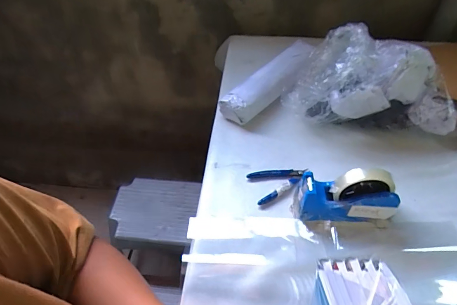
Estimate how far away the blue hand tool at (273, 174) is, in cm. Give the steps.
Edges: (246, 174), (304, 172)
Actual span across the line of sight ≈ 11.2 cm
Span in the image = √((304 - 246)² + (174 - 172)²) = 58 px
Focal length ≈ 320 px
Distance from the camera = focal length × actual span / span in the image = 320 × 11.2 / 58 = 61.8 cm
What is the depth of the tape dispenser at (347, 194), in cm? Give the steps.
Edges: (294, 198), (400, 198)
Actual span across the line of sight ≈ 17.3 cm
Span in the image = 400 - 294 = 106 px
Distance from the camera = focal length × actual span / span in the image = 320 × 17.3 / 106 = 52.2 cm
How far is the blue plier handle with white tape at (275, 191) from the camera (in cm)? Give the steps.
Edges: (258, 205), (298, 178)
Actual span across the line of sight ≈ 9.1 cm
Span in the image = √((298 - 258)² + (205 - 178)²) = 48 px
Distance from the camera = focal length × actual span / span in the image = 320 × 9.1 / 48 = 60.7 cm
